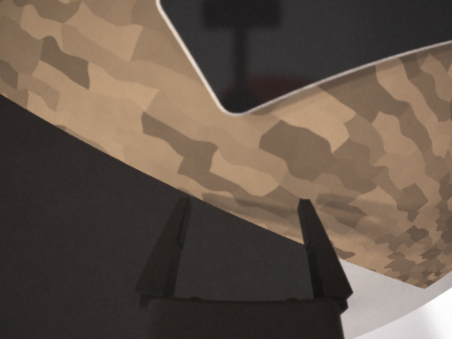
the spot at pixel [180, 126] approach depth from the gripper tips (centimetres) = 0.8
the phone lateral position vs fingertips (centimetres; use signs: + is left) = -2.6
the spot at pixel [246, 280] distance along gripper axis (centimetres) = 11.0
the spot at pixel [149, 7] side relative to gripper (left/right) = left
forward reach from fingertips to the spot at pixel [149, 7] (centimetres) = 0.8
